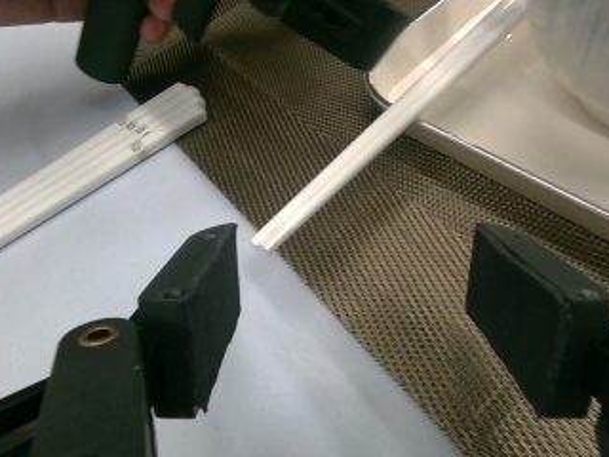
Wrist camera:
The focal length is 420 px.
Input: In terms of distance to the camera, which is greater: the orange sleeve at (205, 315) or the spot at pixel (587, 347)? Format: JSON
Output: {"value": null}
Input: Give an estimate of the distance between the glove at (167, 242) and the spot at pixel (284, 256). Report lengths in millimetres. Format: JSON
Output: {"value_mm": null}
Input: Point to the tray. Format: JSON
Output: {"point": [585, 179]}
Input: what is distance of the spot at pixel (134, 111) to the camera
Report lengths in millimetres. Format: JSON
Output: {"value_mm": 206}
